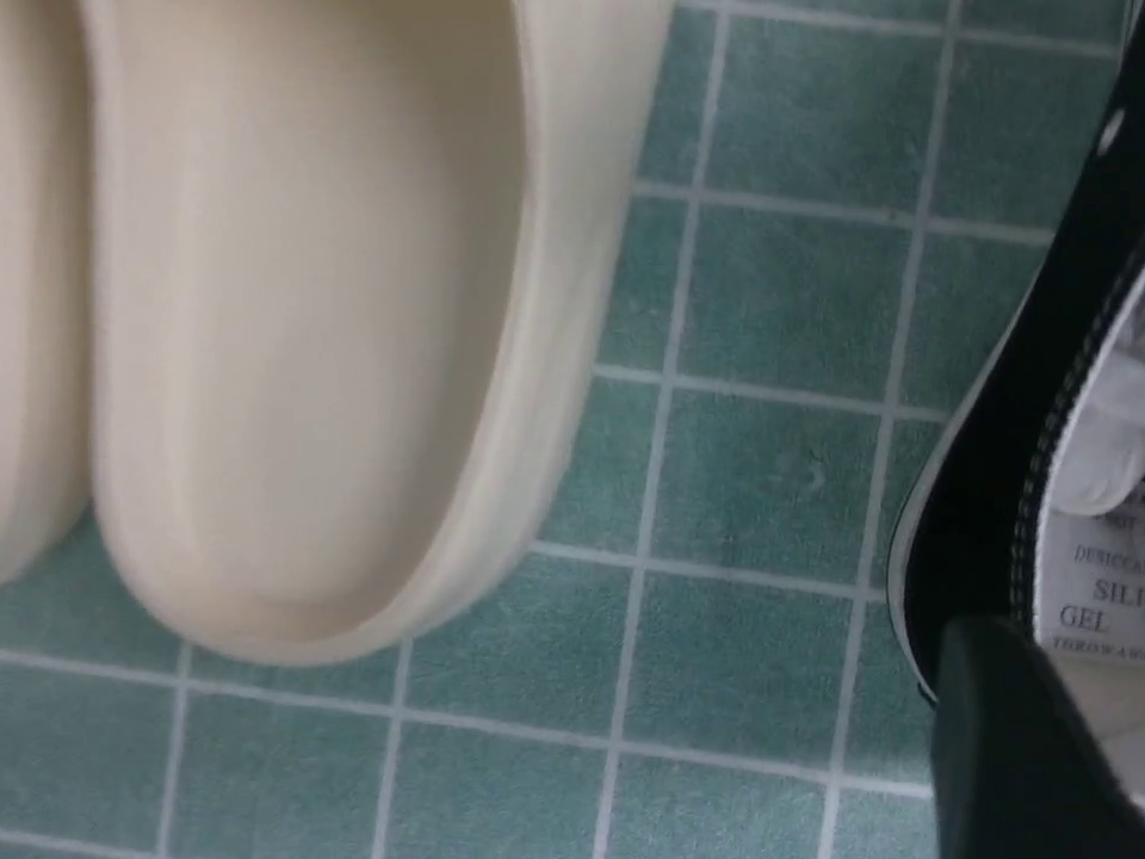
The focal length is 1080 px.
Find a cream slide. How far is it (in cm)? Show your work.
Pixel: (370, 150)
Edges: (97, 331), (598, 331)
Size in pixels = 598 − 97 = 501 px
Physical size ≈ 9.5 cm
Depth = focal length × physical size ÷ size in pixels = 1080 × 9.5 ÷ 501 = 20.5 cm
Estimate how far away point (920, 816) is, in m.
0.09
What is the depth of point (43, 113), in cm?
19.7
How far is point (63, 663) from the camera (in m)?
0.25
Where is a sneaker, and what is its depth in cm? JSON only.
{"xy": [1106, 541], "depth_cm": 20.8}
